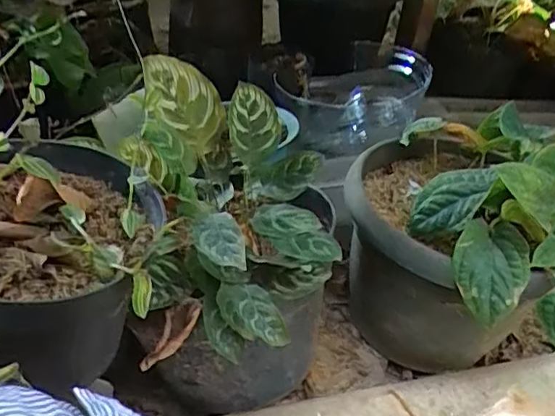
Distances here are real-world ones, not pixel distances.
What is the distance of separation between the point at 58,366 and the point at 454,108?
3.007 ft

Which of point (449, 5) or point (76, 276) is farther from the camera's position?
point (449, 5)

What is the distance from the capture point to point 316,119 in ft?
3.287

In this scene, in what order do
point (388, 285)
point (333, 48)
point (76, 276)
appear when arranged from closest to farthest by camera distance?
1. point (76, 276)
2. point (388, 285)
3. point (333, 48)

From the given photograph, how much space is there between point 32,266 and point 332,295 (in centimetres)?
40.2

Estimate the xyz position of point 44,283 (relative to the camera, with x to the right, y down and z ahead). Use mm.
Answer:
(-142, 46, 351)

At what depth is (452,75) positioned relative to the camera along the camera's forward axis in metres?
1.338

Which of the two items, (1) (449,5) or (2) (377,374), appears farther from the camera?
(1) (449,5)

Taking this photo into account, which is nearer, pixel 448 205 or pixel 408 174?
pixel 448 205

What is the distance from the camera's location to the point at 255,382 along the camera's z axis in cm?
50.6

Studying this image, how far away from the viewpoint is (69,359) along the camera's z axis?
1.193ft

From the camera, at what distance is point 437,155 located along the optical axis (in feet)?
2.114

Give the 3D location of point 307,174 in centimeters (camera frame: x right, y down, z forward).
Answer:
(2.7, -3.0, 51.5)

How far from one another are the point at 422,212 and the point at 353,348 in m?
0.186

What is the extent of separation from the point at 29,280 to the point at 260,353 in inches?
8.28

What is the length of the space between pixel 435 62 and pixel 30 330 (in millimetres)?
1244

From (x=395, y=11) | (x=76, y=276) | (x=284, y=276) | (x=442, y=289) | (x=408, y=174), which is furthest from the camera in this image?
(x=395, y=11)

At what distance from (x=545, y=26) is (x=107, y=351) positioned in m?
1.139

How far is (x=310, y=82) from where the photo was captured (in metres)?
1.087

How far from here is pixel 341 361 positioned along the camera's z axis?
0.618m

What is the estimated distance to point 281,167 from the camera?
52.2 centimetres

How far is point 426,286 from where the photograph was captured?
510 mm

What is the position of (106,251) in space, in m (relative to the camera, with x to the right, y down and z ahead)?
(-0.105, 0.027, 0.354)
